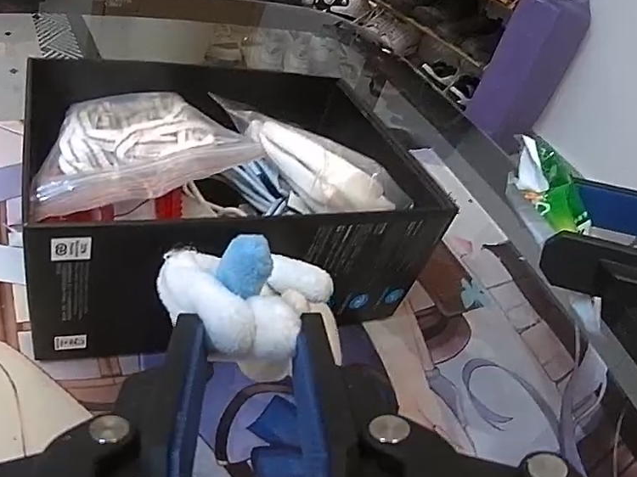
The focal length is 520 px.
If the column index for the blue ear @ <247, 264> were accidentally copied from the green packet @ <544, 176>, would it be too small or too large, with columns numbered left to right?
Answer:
Too large.
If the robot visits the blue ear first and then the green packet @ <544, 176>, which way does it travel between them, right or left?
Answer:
Right.
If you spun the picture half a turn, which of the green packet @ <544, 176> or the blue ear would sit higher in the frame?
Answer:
The blue ear.
